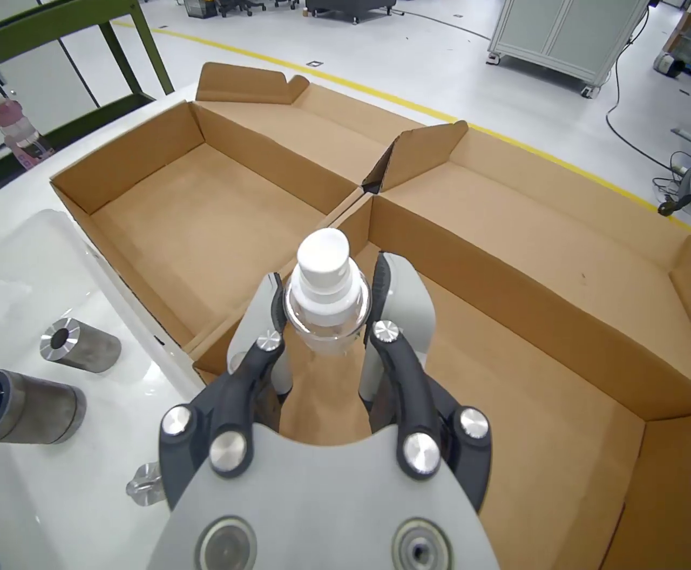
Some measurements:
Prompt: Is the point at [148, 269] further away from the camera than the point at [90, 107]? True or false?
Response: False.

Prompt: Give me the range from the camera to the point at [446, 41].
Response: Roughly 215.0 centimeters.

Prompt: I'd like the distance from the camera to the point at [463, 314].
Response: Roughly 24.9 centimeters.

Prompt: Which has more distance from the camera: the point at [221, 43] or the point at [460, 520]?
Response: The point at [221, 43].

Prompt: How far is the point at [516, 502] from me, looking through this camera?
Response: Roughly 17.4 centimeters.

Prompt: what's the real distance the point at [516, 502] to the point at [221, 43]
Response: Roughly 350.2 centimeters.

